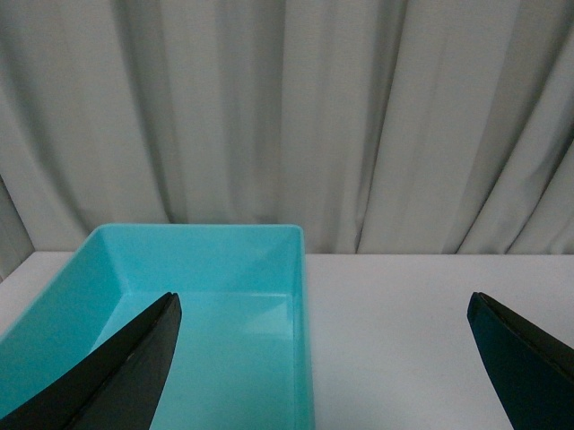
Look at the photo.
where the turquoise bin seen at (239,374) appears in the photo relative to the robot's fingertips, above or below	Below
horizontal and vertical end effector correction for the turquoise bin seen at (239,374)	Left by 6 cm; down by 25 cm
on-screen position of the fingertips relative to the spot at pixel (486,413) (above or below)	Above
